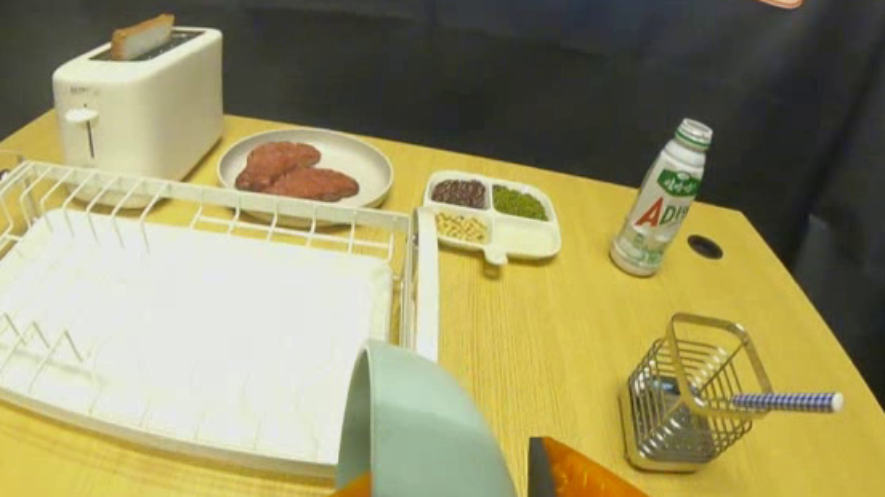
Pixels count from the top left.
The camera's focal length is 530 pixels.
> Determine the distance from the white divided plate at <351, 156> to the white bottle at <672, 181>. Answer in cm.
~37.2 centimetres
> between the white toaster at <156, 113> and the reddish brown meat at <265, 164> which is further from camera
the reddish brown meat
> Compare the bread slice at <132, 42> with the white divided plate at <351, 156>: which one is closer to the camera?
the bread slice
